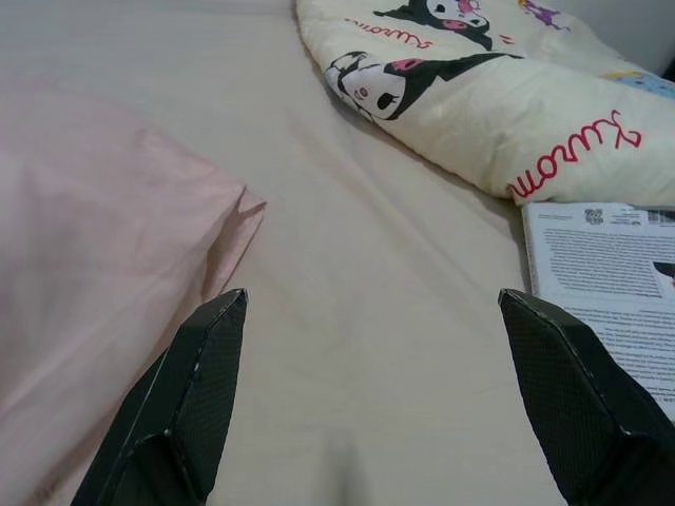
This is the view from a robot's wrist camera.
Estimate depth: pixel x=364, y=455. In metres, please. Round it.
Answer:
0.26 m
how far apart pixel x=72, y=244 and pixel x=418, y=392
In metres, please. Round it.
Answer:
0.23 m
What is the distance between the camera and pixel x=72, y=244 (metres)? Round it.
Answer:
0.20 m
